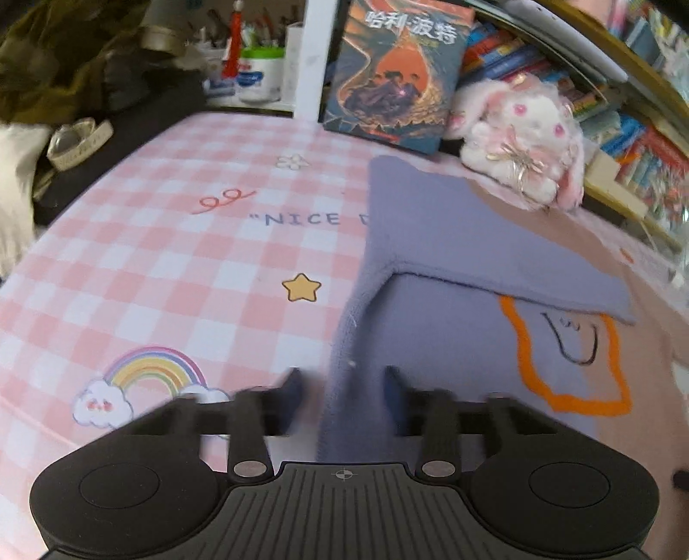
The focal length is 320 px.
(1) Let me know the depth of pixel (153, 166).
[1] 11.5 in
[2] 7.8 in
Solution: 1
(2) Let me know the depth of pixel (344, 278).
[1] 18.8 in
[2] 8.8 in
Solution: 2
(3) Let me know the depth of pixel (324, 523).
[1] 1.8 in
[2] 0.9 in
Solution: 1
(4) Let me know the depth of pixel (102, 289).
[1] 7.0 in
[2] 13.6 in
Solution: 1
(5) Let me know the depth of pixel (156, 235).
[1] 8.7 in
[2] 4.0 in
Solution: 1
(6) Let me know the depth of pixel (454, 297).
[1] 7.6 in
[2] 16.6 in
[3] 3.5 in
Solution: 1
